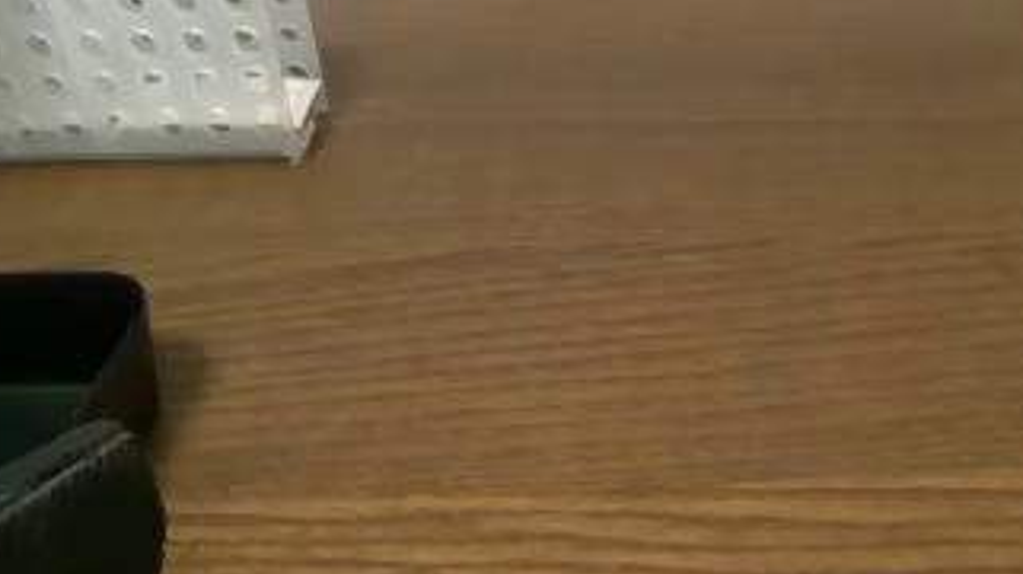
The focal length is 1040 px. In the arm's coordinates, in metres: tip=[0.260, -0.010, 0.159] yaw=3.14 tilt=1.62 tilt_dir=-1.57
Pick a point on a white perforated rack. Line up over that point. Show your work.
White perforated rack: pixel (106, 39)
Going straight down, the gripper lands: below the picture
Gap right in the picture ≈ -0.257 m
Gap up in the picture ≈ 0.314 m
Picture right, in the arm's axes = (cos(yaw), sin(yaw)) = (cos(3.14), sin(3.14)) = (-1.000, 0.002)
Picture up, in the arm's axes = (-sin(yaw), cos(yaw)) = (-0.002, -1.000)
Move = gap right * picture right + gap up * picture up = -0.257 * (-1.000, 0.002) + 0.314 * (-0.002, -1.000) = (0.256, -0.315) m
Goal = tip + move = (0.260, -0.010) + (0.256, -0.315) = (0.516, -0.325) m
Length of the move = sqrt(0.256^2 + (-0.315)^2) = 0.406 m
Lined up already (within 0.02 m)? 0.406 >= 0.02, so no
